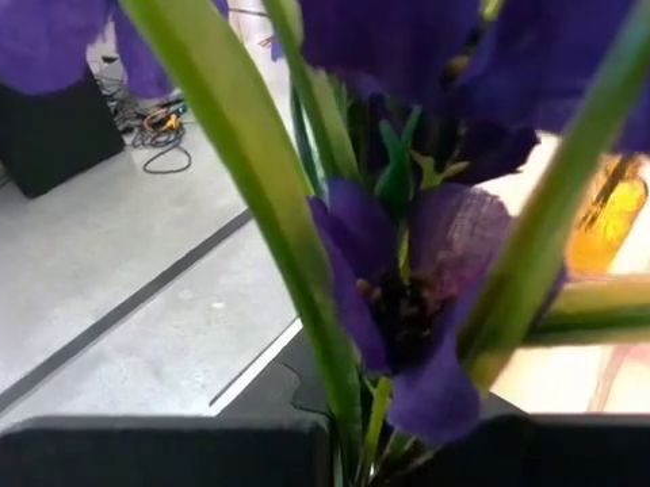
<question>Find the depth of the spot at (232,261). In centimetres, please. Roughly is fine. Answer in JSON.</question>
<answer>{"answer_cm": 176}</answer>
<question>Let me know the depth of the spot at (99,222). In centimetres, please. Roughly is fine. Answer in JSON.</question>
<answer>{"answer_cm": 203}</answer>
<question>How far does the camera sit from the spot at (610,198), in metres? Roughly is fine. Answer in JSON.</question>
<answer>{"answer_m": 0.45}</answer>
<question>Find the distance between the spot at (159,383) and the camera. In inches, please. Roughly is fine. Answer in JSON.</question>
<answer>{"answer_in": 55}</answer>
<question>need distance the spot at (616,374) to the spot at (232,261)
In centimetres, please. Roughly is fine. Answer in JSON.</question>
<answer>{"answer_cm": 150}</answer>
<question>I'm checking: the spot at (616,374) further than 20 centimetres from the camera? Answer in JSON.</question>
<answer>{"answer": true}</answer>
